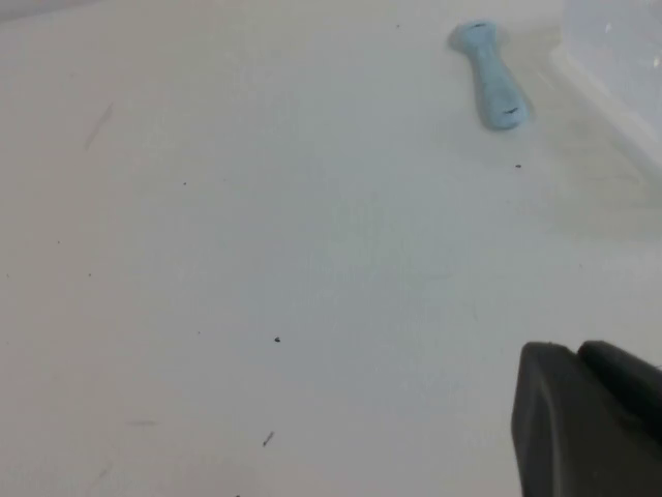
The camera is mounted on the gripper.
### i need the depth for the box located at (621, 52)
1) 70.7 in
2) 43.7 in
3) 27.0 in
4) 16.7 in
4) 16.7 in

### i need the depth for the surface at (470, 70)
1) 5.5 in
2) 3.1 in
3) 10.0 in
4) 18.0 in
4) 18.0 in

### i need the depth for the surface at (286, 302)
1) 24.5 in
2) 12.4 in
2) 12.4 in

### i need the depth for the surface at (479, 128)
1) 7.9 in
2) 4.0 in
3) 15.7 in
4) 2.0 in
3) 15.7 in

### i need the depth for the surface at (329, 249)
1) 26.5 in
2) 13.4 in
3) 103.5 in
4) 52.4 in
2) 13.4 in

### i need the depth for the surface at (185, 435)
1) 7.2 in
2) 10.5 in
2) 10.5 in

